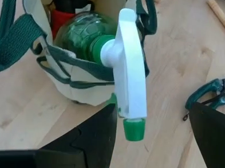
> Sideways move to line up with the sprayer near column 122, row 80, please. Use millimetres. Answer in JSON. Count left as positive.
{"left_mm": 18}
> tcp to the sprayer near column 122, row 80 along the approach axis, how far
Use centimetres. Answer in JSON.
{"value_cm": 2.1}
